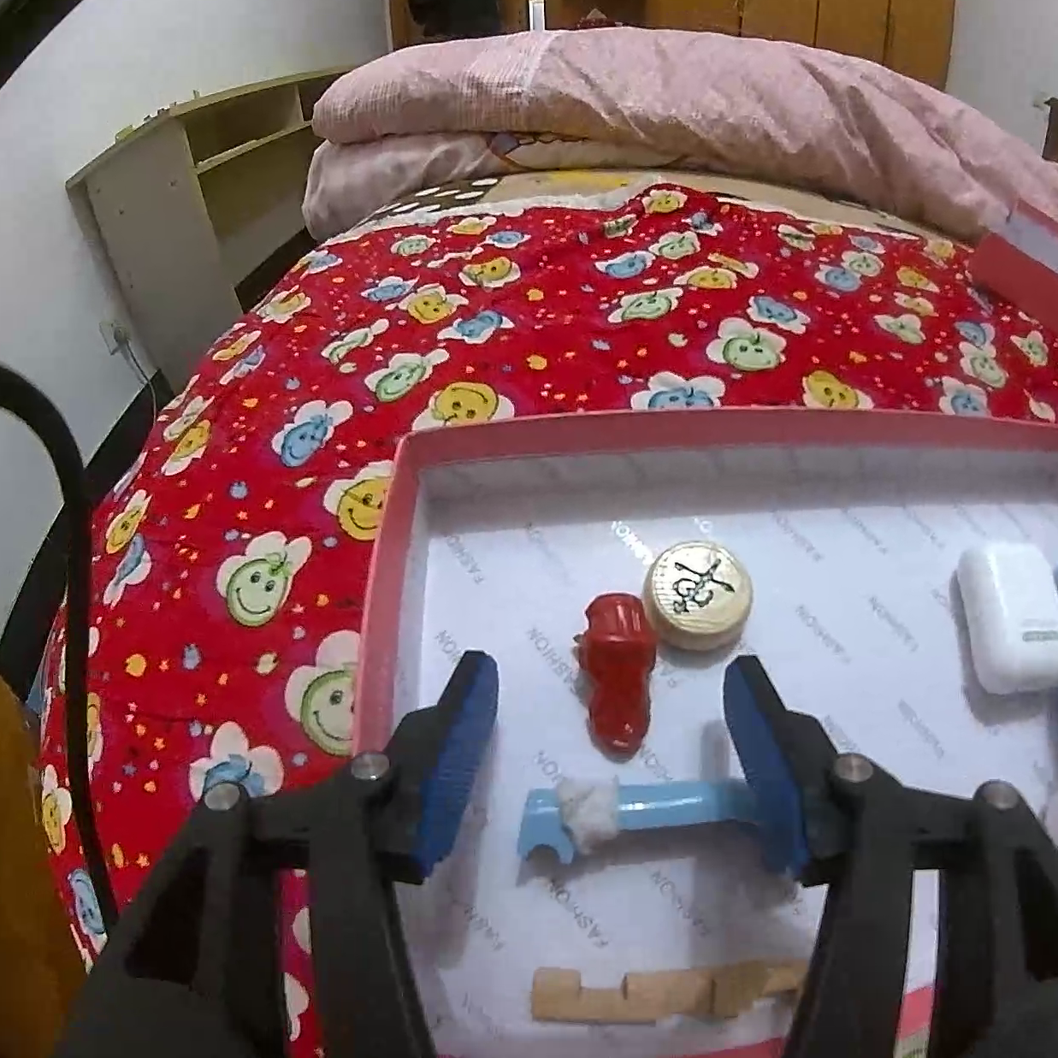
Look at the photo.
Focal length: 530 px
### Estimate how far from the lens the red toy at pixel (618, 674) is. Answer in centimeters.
I'd say 12.9 centimeters.

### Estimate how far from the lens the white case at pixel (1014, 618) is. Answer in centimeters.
Roughly 12.7 centimeters from the viewpoint.

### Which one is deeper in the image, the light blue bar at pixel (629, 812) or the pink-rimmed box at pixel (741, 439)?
The pink-rimmed box is deeper.

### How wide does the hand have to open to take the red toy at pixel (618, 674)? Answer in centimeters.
Approximately 1.7 centimeters.

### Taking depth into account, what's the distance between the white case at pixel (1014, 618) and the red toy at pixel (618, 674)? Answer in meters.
Best guess: 0.126 meters.

